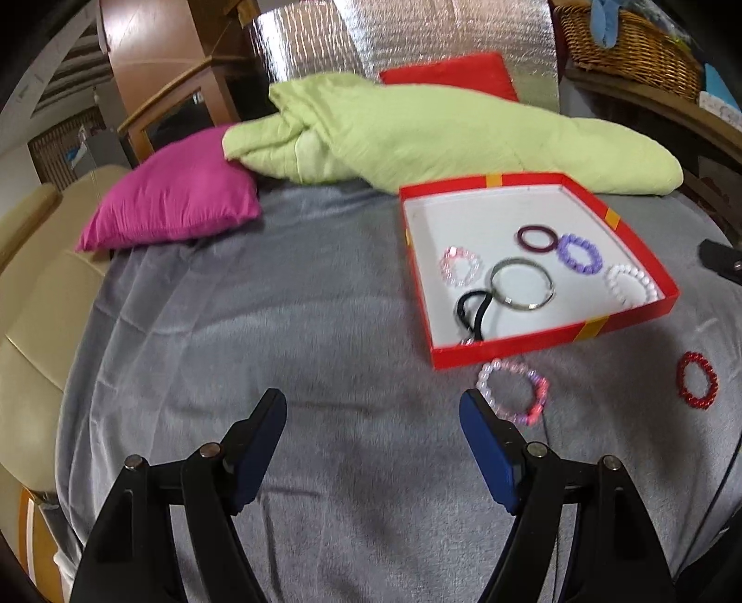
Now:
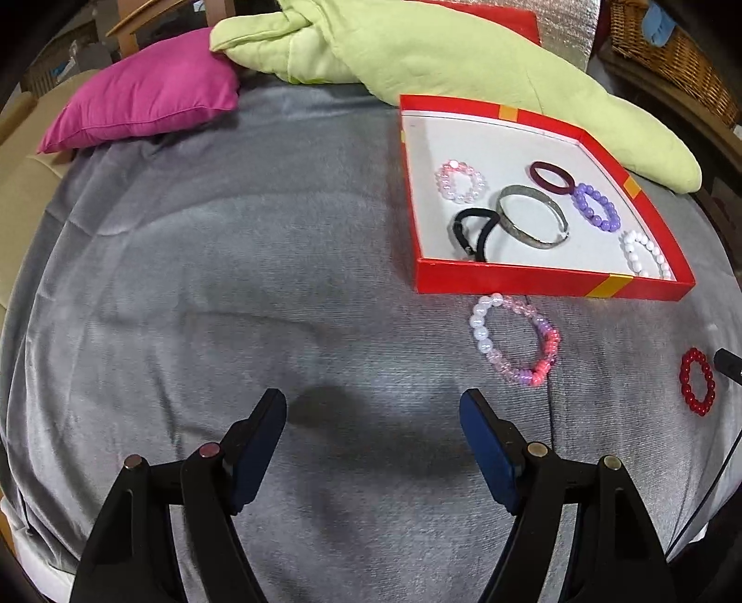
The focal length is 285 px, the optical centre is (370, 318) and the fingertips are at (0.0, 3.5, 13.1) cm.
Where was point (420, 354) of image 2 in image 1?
[441, 415]
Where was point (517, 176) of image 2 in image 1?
[507, 247]
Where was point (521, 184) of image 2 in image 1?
[510, 256]
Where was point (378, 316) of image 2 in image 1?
[408, 392]
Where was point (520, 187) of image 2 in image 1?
[509, 260]
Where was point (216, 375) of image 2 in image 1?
[291, 448]
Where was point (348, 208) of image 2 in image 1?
[374, 308]
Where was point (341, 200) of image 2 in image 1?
[367, 302]
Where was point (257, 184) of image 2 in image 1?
[295, 292]
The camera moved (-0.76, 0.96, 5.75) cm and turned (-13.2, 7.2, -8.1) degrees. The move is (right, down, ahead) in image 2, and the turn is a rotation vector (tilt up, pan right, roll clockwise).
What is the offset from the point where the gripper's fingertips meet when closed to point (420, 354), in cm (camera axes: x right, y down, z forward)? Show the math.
In image 1: (441, 415)
Lens distortion: too large to triangulate
Depth by eye ≈ 14.1 cm
Right of the camera = (x − centre x) × depth ÷ focal length = (420 − 370) × 14.1 ÷ 285 = 2.5 cm
Down from the camera = (y − centre y) × depth ÷ focal length = (354 − 318) × 14.1 ÷ 285 = 1.8 cm
Offset = (right, down, depth) − fingertips = (2.5, 1.8, 14.1) − (0.0, 3.5, 13.1) = (2.5, -1.7, 1.0) cm
Between the fingers? maybe
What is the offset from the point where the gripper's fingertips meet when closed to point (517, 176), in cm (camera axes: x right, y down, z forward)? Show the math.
In image 1: (507, 247)
Lens distortion: too large to triangulate
Depth by eye ≈ 21.1 cm
Right of the camera ≈ 13.4 cm
Down from the camera ≈ -12.9 cm
Offset = (right, down, depth) − fingertips = (13.4, -12.9, 21.1) − (0.0, 3.5, 13.1) = (13.4, -16.4, 8.0) cm
Between the fingers? no
